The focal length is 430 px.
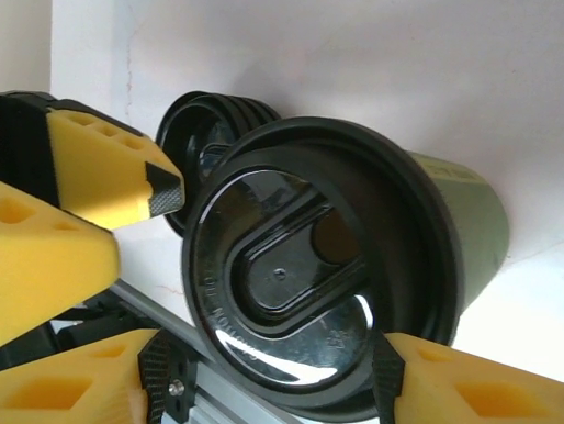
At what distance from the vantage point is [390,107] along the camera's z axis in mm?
229

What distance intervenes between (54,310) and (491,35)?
20.4 centimetres

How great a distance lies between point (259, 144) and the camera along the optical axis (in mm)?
140

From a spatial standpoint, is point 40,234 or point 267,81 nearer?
point 40,234

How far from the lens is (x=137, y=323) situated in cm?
40.4

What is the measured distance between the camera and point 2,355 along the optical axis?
12.33 inches

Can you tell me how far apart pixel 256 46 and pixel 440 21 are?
126 mm

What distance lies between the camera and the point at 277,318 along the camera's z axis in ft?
0.411

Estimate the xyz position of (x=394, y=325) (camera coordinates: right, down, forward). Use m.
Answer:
(0.027, 0.027, 0.104)

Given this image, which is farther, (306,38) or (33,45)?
(33,45)

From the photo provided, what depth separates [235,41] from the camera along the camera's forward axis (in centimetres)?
30.1

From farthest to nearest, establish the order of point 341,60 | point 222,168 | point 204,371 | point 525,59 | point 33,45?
point 33,45, point 204,371, point 341,60, point 525,59, point 222,168

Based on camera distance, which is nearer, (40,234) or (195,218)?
(40,234)

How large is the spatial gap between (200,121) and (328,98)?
3.09 inches

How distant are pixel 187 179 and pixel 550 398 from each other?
9.38 inches

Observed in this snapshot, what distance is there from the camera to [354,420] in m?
0.117

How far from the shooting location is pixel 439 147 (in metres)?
0.213

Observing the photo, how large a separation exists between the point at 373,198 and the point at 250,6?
0.758 ft

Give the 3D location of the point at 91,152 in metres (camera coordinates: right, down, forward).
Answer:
(-0.075, -0.024, 0.167)

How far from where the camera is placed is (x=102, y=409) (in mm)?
62

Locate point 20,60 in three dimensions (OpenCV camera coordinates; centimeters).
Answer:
(-35.8, -20.7, 56.6)

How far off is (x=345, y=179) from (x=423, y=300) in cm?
3.6

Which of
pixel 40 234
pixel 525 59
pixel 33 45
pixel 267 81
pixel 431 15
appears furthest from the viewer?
pixel 33 45
